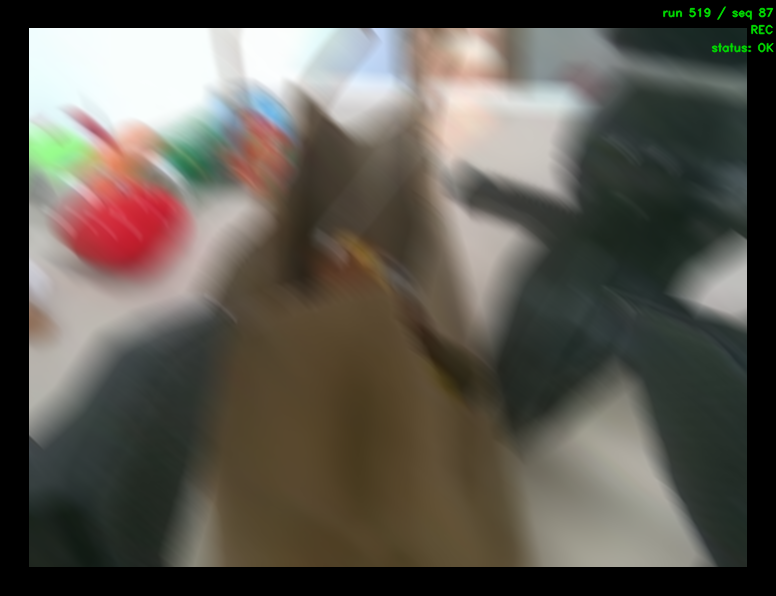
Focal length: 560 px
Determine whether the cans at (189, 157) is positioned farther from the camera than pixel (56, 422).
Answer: yes
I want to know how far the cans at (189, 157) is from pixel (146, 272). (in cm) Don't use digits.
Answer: sixteen centimetres
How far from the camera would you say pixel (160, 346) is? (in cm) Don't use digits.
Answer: eight centimetres
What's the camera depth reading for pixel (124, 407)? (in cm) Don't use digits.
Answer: six centimetres
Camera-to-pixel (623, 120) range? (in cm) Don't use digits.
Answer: fifteen centimetres
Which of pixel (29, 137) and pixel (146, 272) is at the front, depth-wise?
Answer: pixel (146, 272)
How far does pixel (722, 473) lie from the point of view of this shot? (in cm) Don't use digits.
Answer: seven centimetres
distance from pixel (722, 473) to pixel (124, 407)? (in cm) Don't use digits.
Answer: eight centimetres
